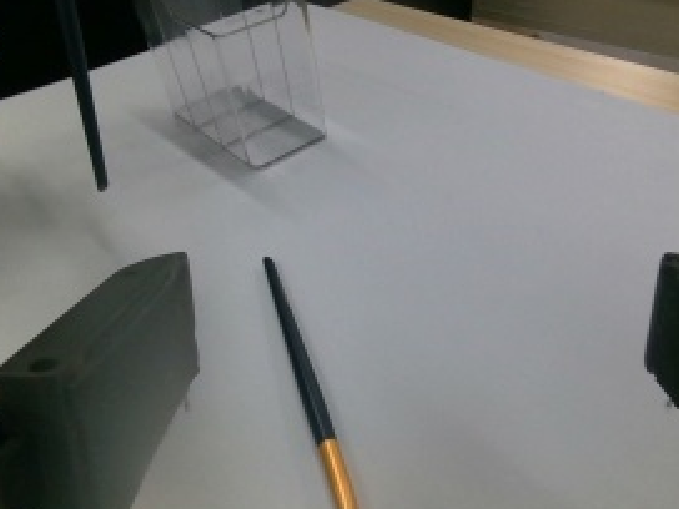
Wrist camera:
Of the surface at [235, 422] and the surface at [453, 230], the one farther from the camera is the surface at [453, 230].
Of the surface at [515, 185] and the surface at [587, 335], the camera is farther from the surface at [515, 185].
The estimated depth of the surface at [440, 273] from the camera is 254 millimetres.
The straight-line distance between the surface at [33, 16] and the surface at [587, 335] is 779 millimetres.
Along the camera's viewing axis, the surface at [91, 427] is 63 millimetres out.
